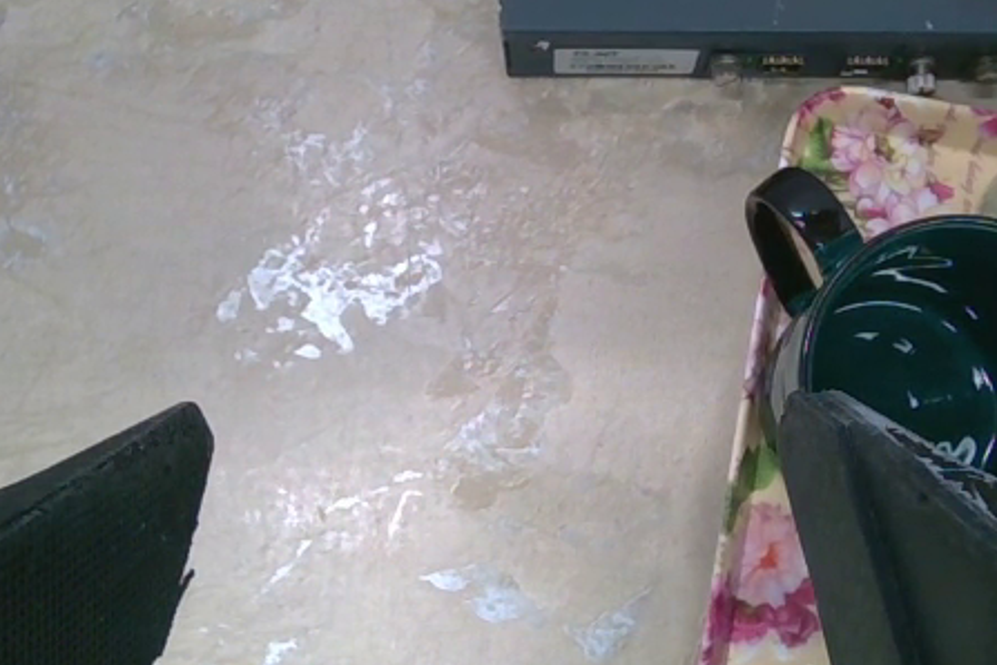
Looking down the gripper's axis, the fingertips are behind the dark teal cup near (x=962, y=322) by 10.4 cm.
Looking down the gripper's axis, the fingertips are behind the tray near (x=911, y=155) by 17.6 cm.
The dark teal cup near (x=962, y=322) lies to the gripper's right.
Relative to the gripper, the tray near (x=911, y=155) is on the right.
